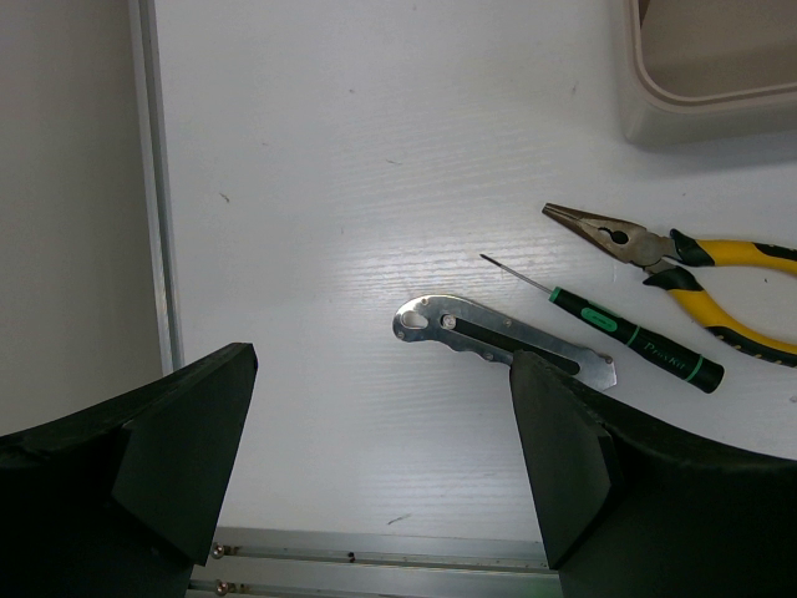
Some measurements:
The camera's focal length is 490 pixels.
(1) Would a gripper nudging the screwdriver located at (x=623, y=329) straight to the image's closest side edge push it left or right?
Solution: right
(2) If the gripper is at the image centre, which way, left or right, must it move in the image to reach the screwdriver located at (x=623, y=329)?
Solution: right
